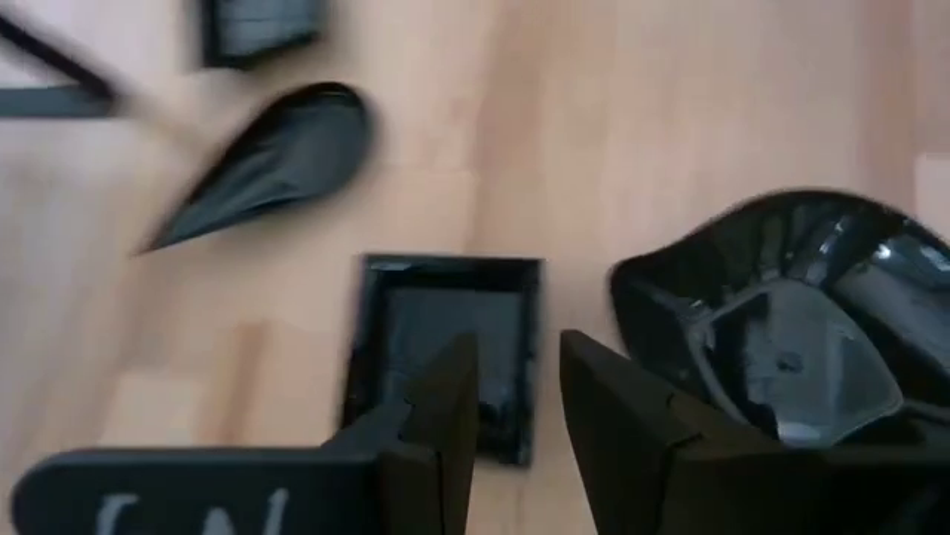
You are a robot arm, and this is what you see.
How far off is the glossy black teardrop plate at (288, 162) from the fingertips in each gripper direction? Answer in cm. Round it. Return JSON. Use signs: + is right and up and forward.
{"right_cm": -8, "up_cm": 3, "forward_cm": 9}

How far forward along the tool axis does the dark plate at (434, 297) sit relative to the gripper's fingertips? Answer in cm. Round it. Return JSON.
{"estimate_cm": 5}

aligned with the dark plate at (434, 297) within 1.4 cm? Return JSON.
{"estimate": false}

